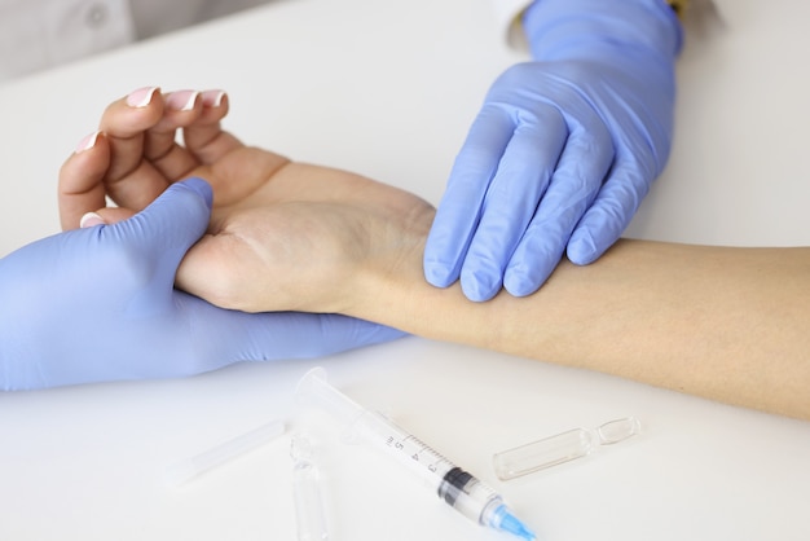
What's the depth of the syringe barrel in this frame? Tell me briefly.
Maybe 44.4cm.
